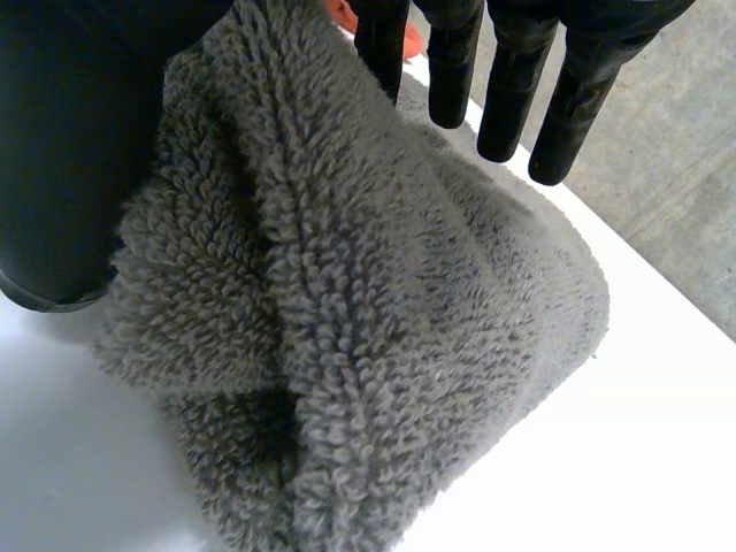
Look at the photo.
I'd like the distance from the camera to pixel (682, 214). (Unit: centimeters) around 57.4 cm
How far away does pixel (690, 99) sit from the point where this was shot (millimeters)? around 562 mm
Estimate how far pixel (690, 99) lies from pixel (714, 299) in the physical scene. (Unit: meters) around 0.252 m
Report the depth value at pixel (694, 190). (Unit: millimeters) around 565 mm
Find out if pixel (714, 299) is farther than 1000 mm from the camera nope
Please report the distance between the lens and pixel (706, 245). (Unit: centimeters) around 55.8 cm
